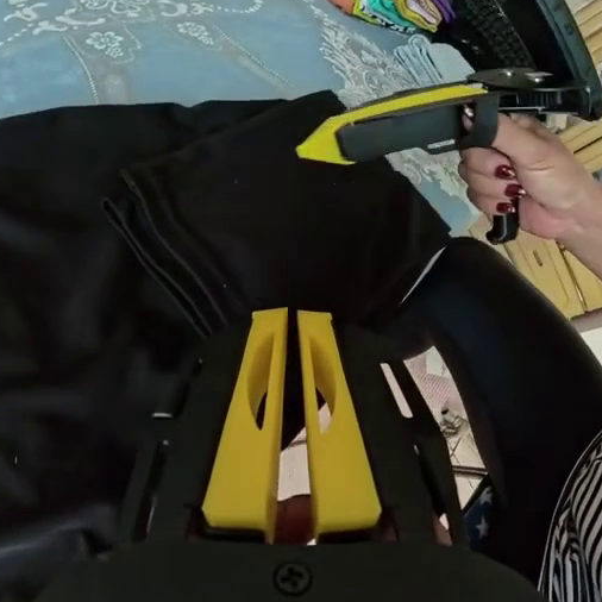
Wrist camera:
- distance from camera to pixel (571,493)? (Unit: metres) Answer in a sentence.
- The depth of pixel (571,493) is 0.270 m.
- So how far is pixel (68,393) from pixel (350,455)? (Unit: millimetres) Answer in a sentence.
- Pixel (350,455) lies at a distance from pixel (68,393) of about 213 mm.
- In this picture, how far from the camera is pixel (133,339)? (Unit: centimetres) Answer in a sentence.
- From where the picture was taken, pixel (133,339) is about 23.3 cm away.
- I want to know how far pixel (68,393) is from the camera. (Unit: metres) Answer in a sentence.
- Pixel (68,393) lies at roughly 0.192 m from the camera.
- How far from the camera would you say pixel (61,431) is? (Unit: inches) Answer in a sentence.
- From the lens, pixel (61,431) is about 7.1 in away.
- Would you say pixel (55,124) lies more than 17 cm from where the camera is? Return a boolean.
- true
